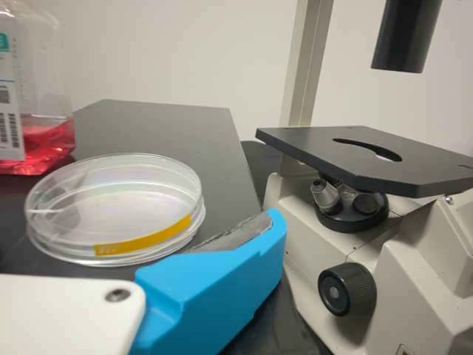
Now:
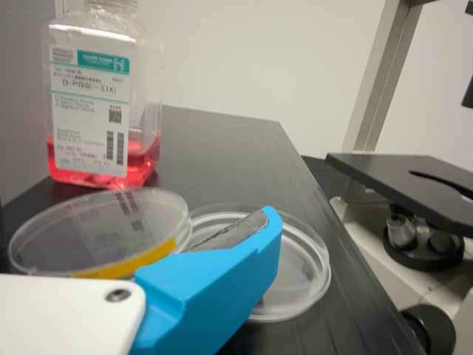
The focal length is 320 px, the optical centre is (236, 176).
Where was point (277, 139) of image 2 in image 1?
[219, 123]
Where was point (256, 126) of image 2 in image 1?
[200, 113]
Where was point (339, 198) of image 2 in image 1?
[276, 173]
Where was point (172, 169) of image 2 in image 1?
[91, 154]
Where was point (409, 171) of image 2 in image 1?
[333, 139]
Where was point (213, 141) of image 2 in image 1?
[149, 128]
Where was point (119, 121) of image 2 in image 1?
[7, 102]
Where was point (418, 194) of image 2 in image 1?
[332, 156]
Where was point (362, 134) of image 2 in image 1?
[295, 110]
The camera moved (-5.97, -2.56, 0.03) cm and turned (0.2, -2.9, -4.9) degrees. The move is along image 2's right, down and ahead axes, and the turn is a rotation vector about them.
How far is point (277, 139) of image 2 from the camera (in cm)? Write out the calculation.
In image 1: (219, 123)
Lens distortion: small
With the camera's turn undone = (219, 123) rotated by (-0.2, 2.9, 4.9) degrees = (240, 124)
Shift in x = 240 - 277 = -37 px
Pixels from centre = 240 - 236 = 4 px
Depth = (focal length × move right - pixels from centre × move ahead) / shift = (320 × (-5.97) - 4 × 0.03) / (-37) = (-1910.4 - 0.12) / (-37) = -1910.52 / (-37) = 51.6 cm
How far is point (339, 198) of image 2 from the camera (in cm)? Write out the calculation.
In image 1: (276, 173)
Lens distortion: small
With the camera's turn undone = (276, 173) rotated by (-0.2, 2.9, 4.9) degrees = (293, 178)
Shift in x = 293 - 339 = -46 px
Pixels from centre = 293 - 236 = 57 px
Depth = (focal length × move right - pixels from centre × move ahead) / shift = (320 × (-5.97) - 57 × 0.03) / (-46) = (-1910.4 - 1.71) / (-46) = -1912.11 / (-46) = 41.6 cm
